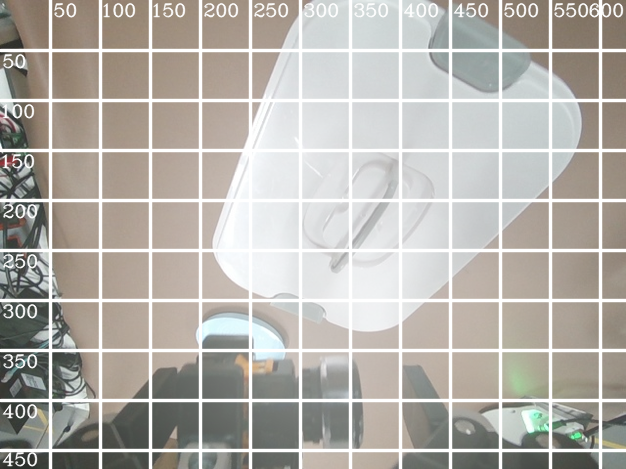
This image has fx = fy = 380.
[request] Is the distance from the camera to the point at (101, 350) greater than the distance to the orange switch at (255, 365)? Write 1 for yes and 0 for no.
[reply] 1
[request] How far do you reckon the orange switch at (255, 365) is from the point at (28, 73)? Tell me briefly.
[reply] Around 0.500 m, point to point.
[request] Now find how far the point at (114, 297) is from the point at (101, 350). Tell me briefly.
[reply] Roughly 0.237 m.
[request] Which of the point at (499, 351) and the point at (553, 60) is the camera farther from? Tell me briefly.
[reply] The point at (499, 351) lies farther out.
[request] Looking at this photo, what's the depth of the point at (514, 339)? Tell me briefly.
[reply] Estimated at 0.670 m.
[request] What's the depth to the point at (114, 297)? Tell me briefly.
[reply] The depth is 0.745 m.
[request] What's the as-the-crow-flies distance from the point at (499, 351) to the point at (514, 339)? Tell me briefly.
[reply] 0.042 m or so.
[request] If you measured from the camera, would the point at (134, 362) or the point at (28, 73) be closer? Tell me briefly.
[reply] The point at (28, 73) is nearer.
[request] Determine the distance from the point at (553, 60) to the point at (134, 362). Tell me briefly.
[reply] Around 0.989 m.
